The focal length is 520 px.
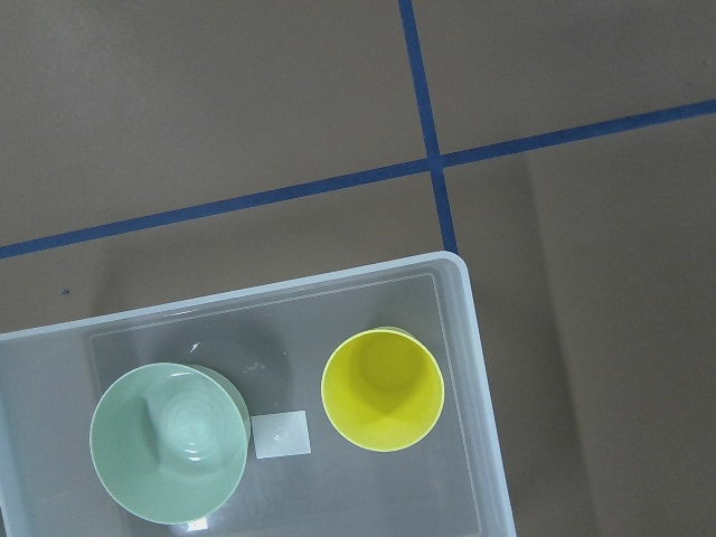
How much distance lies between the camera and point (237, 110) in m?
0.410

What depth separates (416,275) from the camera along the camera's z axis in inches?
15.77

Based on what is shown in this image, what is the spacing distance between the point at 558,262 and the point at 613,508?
7.52 inches

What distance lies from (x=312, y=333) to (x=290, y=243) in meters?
0.074

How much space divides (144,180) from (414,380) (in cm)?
26.6

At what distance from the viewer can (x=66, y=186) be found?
1.396ft

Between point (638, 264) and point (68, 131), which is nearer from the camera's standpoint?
point (638, 264)

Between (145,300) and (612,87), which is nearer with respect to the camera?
(612,87)

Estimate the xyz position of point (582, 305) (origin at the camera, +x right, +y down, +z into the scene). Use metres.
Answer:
(0.168, 0.026, 0.390)

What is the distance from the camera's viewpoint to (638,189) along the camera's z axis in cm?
38.3

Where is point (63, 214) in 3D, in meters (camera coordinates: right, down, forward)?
(-0.243, -0.047, 0.427)

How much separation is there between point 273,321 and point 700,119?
353mm

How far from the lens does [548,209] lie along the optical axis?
390 millimetres

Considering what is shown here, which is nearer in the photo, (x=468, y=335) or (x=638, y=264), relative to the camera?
(x=468, y=335)

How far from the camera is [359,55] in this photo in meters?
0.399

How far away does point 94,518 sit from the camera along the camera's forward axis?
17.04 inches

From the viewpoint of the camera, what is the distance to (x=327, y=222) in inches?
16.00

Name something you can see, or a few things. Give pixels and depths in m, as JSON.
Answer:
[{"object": "mint-green bowl", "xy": [167, 443], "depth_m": 0.426}, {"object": "box", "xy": [477, 369], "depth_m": 0.314}, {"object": "small white label", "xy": [281, 433], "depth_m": 0.416}, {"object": "yellow cup", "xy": [384, 391], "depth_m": 0.401}]
